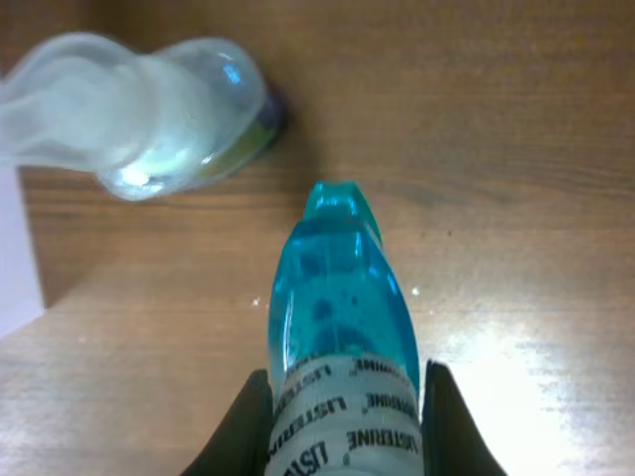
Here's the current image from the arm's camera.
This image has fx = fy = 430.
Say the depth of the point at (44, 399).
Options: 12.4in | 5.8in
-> 12.4in
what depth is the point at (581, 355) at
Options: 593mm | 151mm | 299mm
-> 299mm
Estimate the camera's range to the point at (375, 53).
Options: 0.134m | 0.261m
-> 0.261m
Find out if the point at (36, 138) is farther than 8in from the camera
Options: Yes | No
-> No
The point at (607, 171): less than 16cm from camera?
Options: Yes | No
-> No
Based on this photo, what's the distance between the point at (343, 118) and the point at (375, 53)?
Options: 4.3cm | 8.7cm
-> 4.3cm
